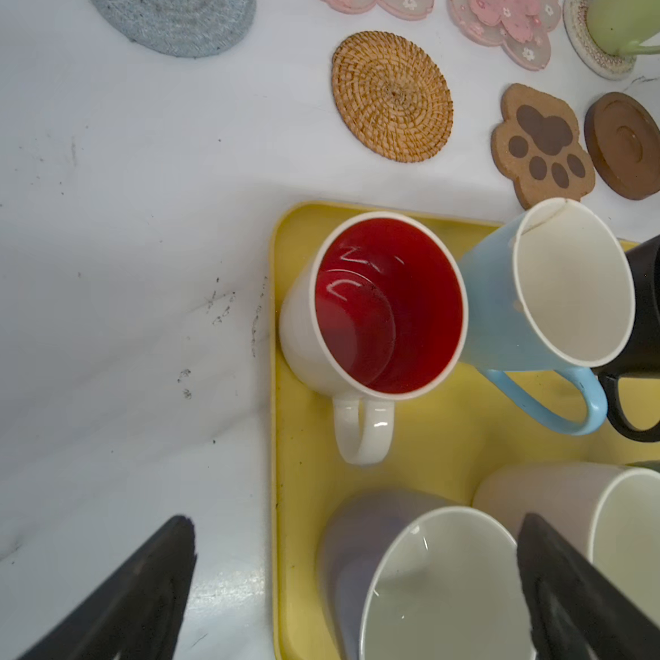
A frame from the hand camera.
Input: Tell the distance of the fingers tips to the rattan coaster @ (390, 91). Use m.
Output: I estimate 0.306 metres.
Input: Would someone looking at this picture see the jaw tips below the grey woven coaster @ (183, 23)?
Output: Yes.
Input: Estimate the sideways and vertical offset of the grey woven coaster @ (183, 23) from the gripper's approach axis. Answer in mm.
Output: Shift 111 millimetres to the left and 139 millimetres up.
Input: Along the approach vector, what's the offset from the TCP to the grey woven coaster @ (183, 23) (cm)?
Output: 24.7 centimetres or so.
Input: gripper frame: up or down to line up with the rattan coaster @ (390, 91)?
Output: For pointing at the rattan coaster @ (390, 91), the required vertical shift in the tool frame is up.
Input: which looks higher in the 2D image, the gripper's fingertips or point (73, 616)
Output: The gripper's fingertips are higher in the 2D image.
